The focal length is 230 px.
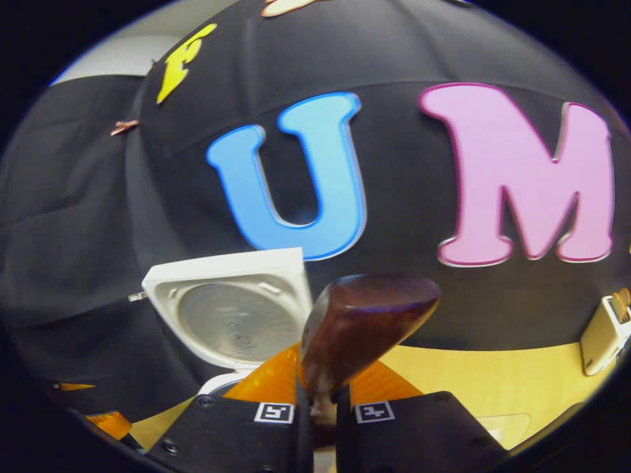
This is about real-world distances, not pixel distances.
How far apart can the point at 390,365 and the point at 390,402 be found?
52.2 centimetres

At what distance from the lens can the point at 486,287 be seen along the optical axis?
0.998ft

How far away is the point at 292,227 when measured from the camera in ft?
1.30

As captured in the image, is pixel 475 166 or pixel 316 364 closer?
pixel 316 364

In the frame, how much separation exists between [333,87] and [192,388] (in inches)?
43.93

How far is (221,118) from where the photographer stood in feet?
1.13

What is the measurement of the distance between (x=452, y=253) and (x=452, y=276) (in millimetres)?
54

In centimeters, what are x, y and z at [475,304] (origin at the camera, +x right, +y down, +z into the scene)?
(30.2, 14.2, 33.3)

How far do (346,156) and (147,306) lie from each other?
79.4 cm

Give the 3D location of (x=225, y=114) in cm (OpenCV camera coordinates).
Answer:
(-16.2, -25.5, 33.7)

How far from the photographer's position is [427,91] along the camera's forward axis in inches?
8.20

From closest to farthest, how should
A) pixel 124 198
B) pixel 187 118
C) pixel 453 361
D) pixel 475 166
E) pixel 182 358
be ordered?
pixel 475 166
pixel 187 118
pixel 453 361
pixel 124 198
pixel 182 358

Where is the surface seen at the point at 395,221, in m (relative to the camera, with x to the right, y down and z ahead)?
(0.119, -0.026, 0.322)

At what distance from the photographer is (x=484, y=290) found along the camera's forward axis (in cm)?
30.8

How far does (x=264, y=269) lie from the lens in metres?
0.23

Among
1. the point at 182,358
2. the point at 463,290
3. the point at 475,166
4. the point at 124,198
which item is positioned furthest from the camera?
the point at 182,358

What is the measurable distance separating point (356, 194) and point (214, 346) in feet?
1.16

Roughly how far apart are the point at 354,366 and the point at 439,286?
0.35 m

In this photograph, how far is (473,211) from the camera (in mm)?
259

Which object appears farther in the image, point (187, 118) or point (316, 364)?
point (187, 118)

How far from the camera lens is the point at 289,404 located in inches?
2.52

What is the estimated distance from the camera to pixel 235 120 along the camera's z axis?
337 mm

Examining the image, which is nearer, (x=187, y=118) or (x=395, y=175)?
(x=395, y=175)
